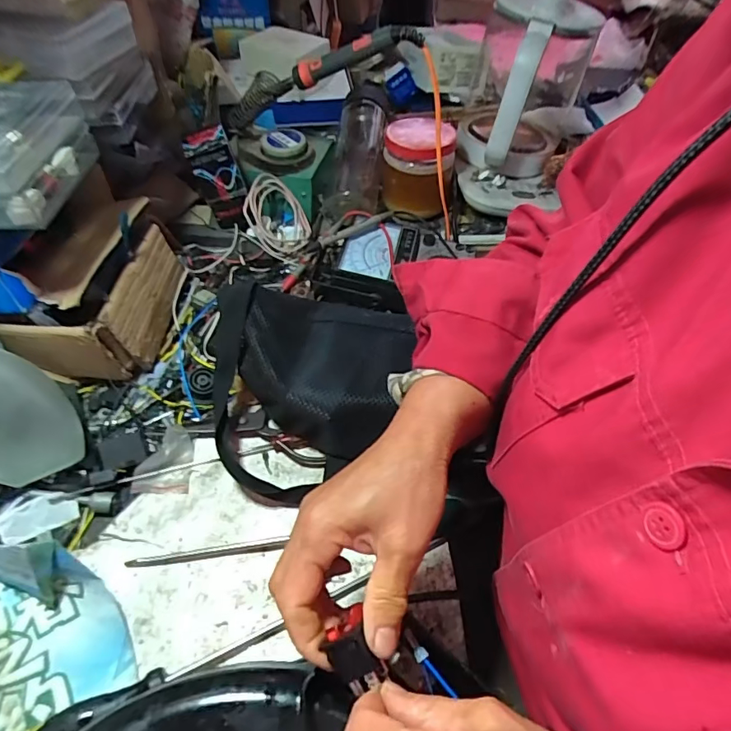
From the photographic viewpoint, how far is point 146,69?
469 mm

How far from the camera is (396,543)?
26.1cm

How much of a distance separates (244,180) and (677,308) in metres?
0.51

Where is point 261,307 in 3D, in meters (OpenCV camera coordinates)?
(-0.096, -0.054, 0.458)

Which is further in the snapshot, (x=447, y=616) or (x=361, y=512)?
(x=447, y=616)

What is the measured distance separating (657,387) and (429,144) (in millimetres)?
508

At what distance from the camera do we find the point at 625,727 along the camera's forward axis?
0.20m

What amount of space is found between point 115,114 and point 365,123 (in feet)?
1.20

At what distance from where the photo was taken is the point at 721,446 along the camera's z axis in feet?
0.56

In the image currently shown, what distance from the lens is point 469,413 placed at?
11.96 inches

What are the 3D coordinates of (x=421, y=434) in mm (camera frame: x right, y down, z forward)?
(33, 40, 291)

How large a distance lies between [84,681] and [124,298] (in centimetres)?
31.7

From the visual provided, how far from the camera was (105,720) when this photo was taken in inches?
11.04

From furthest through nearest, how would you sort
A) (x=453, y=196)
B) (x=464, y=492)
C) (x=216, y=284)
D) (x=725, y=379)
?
(x=453, y=196)
(x=216, y=284)
(x=464, y=492)
(x=725, y=379)

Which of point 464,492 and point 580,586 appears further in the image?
point 464,492

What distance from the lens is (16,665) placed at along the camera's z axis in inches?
14.55

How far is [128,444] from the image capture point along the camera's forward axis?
464mm

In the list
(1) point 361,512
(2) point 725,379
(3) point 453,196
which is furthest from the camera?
(3) point 453,196

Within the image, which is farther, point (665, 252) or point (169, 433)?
point (169, 433)

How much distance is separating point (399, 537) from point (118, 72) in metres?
0.43

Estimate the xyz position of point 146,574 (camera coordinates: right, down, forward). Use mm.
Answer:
(-184, 175, 415)

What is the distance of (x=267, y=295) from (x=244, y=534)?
0.22 meters

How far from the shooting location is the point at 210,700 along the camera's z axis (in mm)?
284
